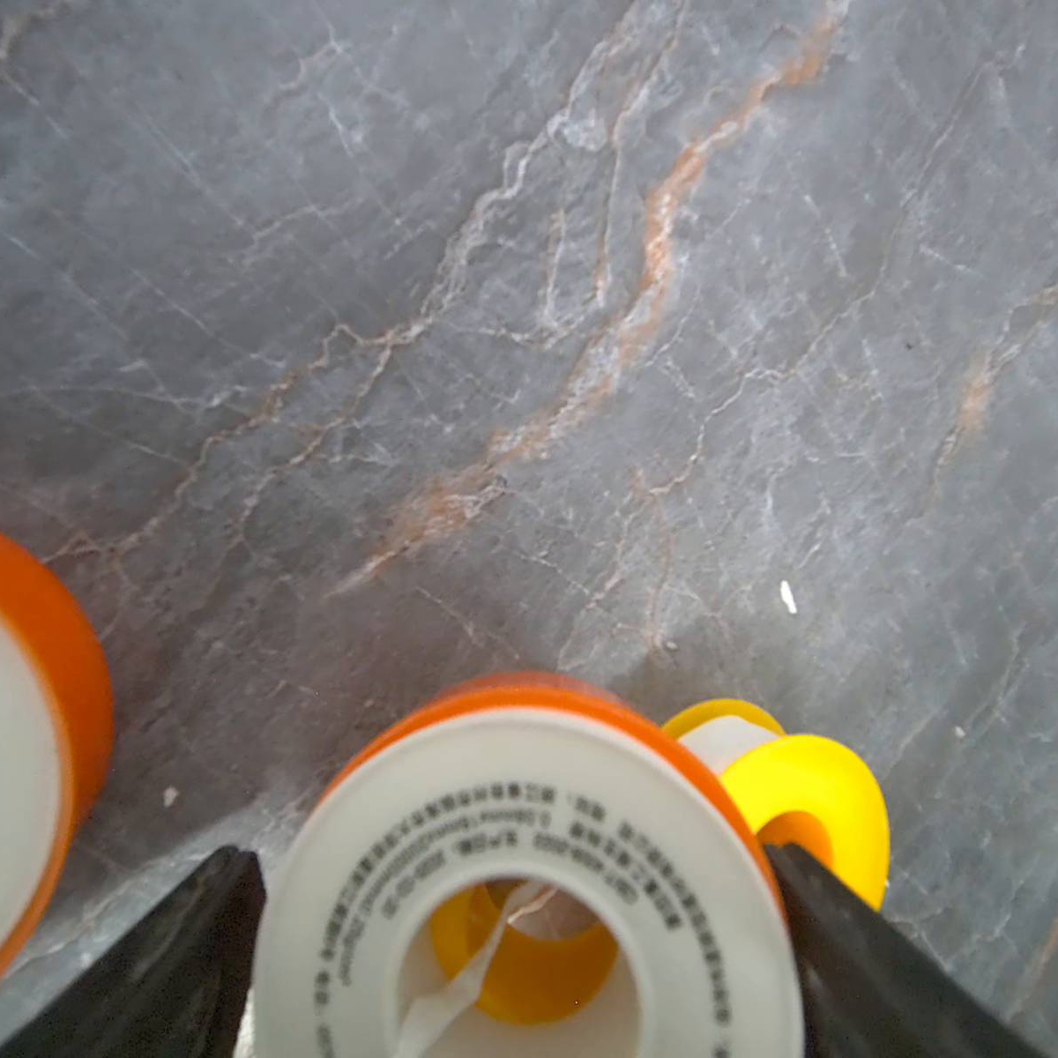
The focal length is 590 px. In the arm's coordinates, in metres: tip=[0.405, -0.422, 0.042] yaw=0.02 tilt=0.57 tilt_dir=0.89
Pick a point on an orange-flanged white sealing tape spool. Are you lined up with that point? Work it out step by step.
Orange-flanged white sealing tape spool: pixel (525, 807)
Spot straight below the gripper: (449, 785)
Error right in the image ~ -0.006 m (measured in the arm's xy plane; from this camera angle, the point appears right of the landing spot)
Error up in the image ~ 0.020 m (measured in the arm's xy plane; from this camera angle, the point appears below the landing spot)
Image right, in the arm's axes = (cos(yaw), sin(yaw)) = (cos(0.02), sin(0.02)) = (1.000, 0.020)
Image up, in the arm's axes = (-sin(yaw), cos(yaw)) = (-0.020, 1.000)
Move = error right * image right + error up * image up = -0.006 * (1.000, 0.020) + 0.020 * (-0.020, 1.000) = (-0.006, 0.020) m
Target = tip + move = (0.405, -0.422) + (-0.006, 0.020) = (0.399, -0.402) m
Length of the move = sqrt((-0.006)**2 + 0.020**2) = 0.021 m
Lined up (within 0.02 m)? 0.021 >= 0.02, so no
